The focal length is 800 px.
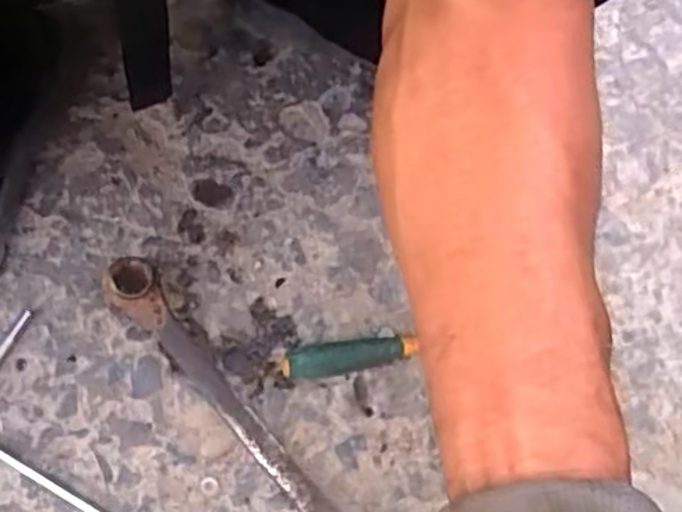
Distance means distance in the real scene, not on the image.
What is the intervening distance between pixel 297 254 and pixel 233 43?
0.191 meters

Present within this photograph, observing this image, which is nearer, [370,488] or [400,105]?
[400,105]

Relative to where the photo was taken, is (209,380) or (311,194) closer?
(209,380)

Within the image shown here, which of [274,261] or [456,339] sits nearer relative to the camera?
[456,339]

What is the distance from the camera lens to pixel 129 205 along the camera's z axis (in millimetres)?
590

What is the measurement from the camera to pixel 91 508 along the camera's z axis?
50.1 centimetres

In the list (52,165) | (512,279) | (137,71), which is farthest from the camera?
(52,165)

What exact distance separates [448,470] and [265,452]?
247 millimetres

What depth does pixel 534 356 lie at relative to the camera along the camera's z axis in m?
0.290

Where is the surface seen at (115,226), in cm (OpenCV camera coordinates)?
(-17.0, -2.3, 58.2)

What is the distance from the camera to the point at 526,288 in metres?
0.305

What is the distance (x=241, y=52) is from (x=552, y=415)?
46.0 cm

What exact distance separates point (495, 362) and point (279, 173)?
0.357 m

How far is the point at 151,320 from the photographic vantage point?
527 millimetres

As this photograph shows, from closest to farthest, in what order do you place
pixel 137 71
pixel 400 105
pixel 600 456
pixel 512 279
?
pixel 600 456 < pixel 512 279 < pixel 400 105 < pixel 137 71

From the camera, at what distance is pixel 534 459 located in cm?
27.3

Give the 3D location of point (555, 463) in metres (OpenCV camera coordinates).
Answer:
(0.069, 0.068, 0.270)

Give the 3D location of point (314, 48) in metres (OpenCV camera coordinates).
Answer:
(-0.024, -0.168, 0.665)

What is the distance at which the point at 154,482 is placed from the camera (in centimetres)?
51.7

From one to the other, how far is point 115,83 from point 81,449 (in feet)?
0.974

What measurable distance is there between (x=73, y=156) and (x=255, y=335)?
0.201 meters

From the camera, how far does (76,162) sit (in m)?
0.598

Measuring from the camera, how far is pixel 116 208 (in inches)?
23.13
